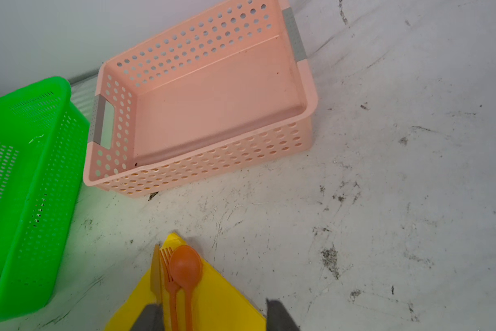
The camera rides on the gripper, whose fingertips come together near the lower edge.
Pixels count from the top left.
Along where the gripper points, the separation between its tips and the pink basket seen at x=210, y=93 is thirty-six centimetres.
Along where the gripper points, the separation between its tips and the orange spoon seen at x=185, y=267 is seventeen centimetres.
Along where the gripper points, the separation between its tips and the yellow napkin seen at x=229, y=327 is twelve centimetres.
In the gripper's frame, the yellow napkin's up/down displacement from the approach line is nineteen centimetres down.
